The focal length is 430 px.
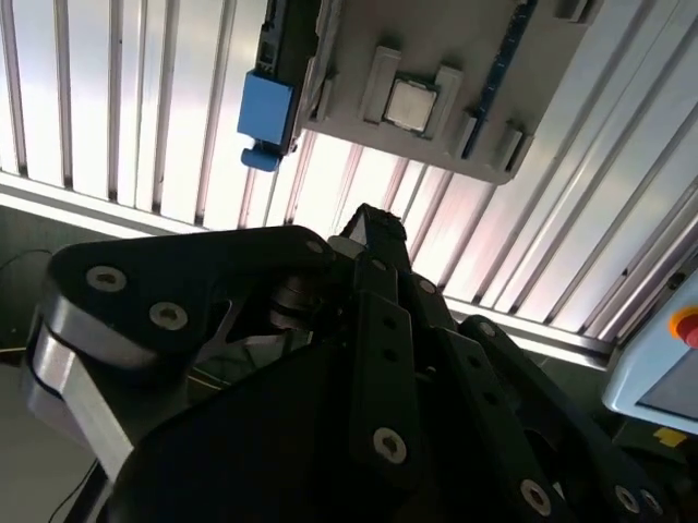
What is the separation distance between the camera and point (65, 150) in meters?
0.374

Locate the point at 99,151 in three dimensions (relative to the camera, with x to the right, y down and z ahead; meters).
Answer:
(-0.214, -0.093, 0.372)

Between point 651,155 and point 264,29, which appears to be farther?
point 651,155

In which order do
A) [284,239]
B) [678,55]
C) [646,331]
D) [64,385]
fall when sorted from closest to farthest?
[64,385] → [284,239] → [678,55] → [646,331]

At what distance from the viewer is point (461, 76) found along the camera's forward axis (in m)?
0.308

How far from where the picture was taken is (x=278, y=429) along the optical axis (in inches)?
2.60

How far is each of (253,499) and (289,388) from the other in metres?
0.021

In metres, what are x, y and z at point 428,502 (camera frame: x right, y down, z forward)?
(0.013, 0.038, 0.067)

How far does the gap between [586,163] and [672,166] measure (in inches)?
2.79

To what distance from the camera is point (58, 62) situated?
33.5 cm

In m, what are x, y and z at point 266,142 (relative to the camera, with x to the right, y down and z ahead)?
(-0.037, -0.054, 0.200)

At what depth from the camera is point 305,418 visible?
0.070 meters

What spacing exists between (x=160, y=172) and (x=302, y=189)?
0.422 feet

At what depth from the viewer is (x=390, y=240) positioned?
0.497 ft

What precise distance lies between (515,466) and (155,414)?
0.058 meters

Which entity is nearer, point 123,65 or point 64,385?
point 64,385

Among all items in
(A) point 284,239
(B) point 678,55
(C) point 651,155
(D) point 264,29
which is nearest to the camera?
(A) point 284,239

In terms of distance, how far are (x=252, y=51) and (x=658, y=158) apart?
336 millimetres

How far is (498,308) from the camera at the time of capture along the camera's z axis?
438mm

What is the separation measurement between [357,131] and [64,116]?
0.808ft

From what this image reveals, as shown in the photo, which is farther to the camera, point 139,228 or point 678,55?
point 139,228

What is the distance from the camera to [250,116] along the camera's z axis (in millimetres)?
191

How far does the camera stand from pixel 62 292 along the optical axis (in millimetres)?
67
